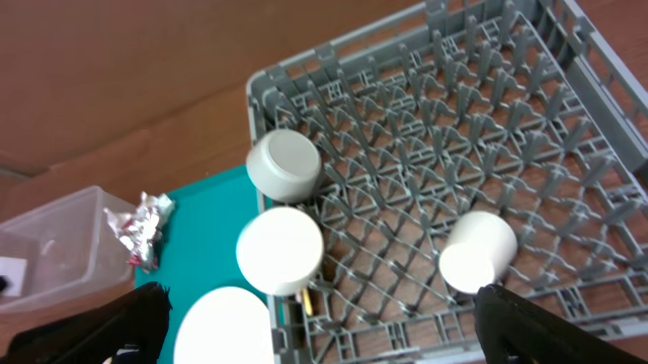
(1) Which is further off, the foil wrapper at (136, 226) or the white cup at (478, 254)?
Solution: foil wrapper
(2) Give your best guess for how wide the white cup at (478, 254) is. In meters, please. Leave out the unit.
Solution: 0.069
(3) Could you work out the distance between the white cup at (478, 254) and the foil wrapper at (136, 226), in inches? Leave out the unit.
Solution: 22.6
